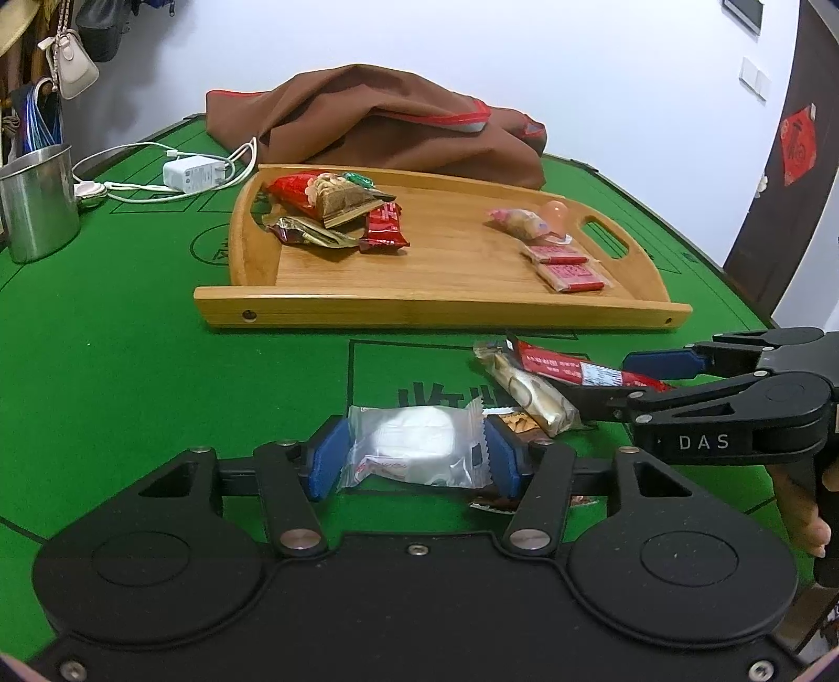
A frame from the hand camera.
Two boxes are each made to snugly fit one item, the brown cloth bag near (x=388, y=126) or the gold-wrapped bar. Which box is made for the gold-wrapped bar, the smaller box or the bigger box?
The smaller box.
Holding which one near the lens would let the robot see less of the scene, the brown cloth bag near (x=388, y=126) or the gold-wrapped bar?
The brown cloth bag.
